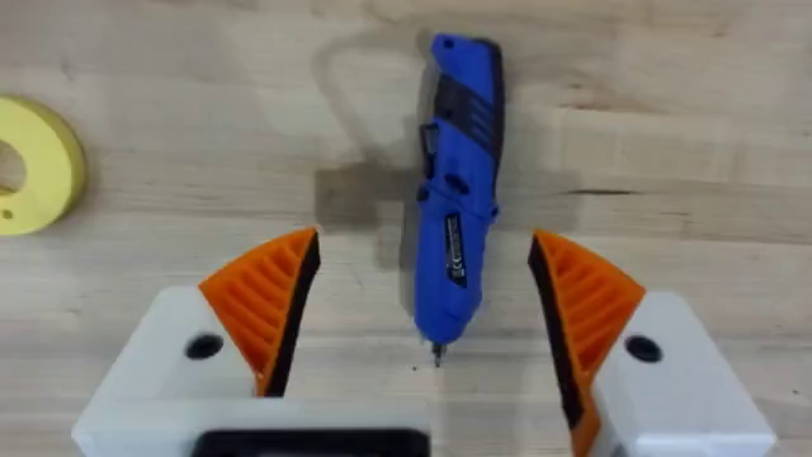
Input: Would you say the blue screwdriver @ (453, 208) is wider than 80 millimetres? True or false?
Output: False.
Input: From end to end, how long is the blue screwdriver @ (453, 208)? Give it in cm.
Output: 19.6 centimetres.
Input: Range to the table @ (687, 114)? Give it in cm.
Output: 33.0 centimetres.
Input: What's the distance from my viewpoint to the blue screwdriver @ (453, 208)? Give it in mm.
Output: 290 millimetres.
